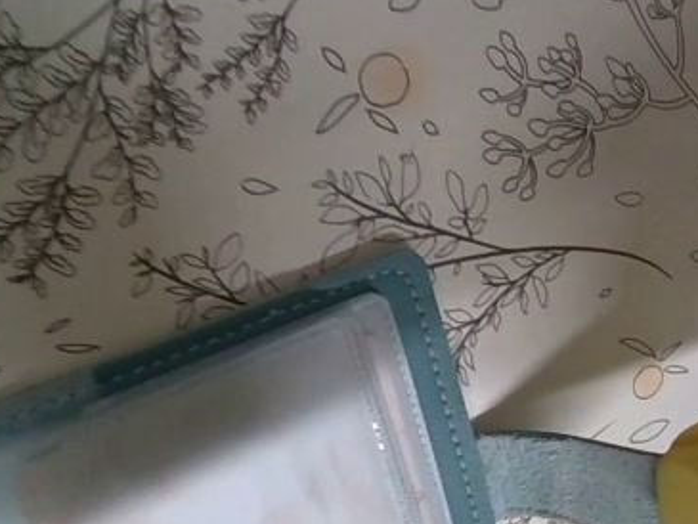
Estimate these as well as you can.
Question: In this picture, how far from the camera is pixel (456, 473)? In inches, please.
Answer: 5.7

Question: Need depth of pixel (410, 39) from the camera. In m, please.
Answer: 0.128

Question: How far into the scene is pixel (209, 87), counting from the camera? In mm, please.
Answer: 117

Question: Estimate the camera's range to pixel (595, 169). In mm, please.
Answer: 147

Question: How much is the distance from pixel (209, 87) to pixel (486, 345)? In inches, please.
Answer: 2.7

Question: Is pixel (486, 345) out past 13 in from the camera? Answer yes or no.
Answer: No

